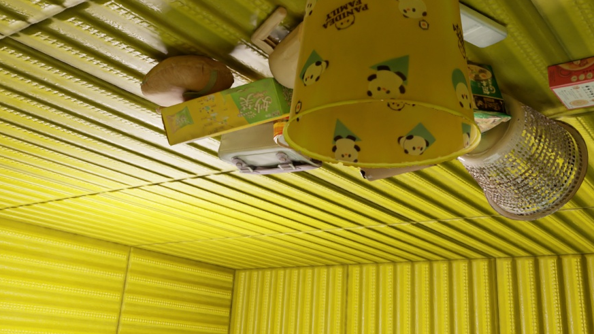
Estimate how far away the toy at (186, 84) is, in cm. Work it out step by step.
Edge pixels: (141, 93), (228, 67)
Actual size ≈ 16.6 cm
Apparent size = √((228 − 141)² + (93 − 67)²) = 91 px
Focal length ≈ 620 px
Depth = focal length × actual size ÷ apparent size = 620 × 16.6 ÷ 91 = 113.1 cm
